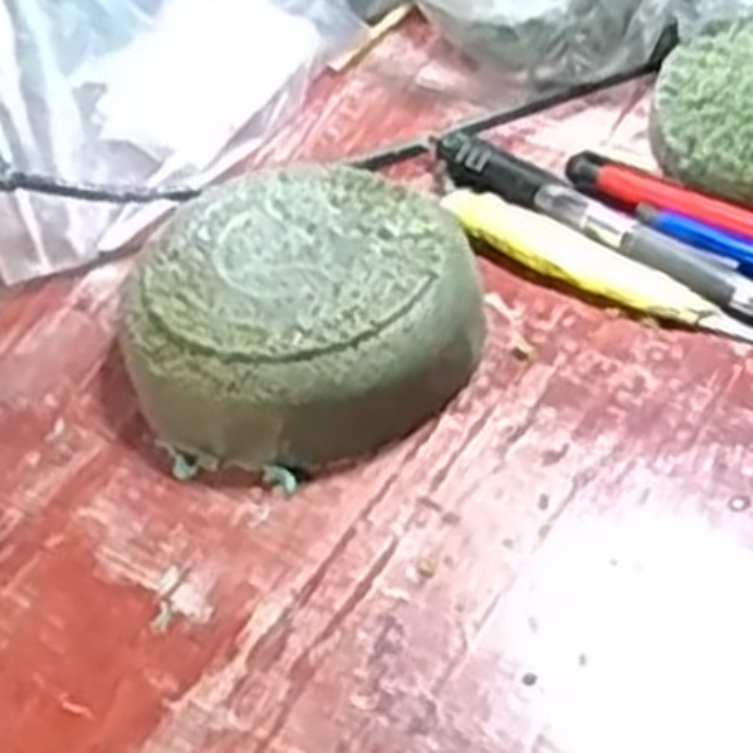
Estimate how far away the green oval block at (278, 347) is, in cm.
43.6
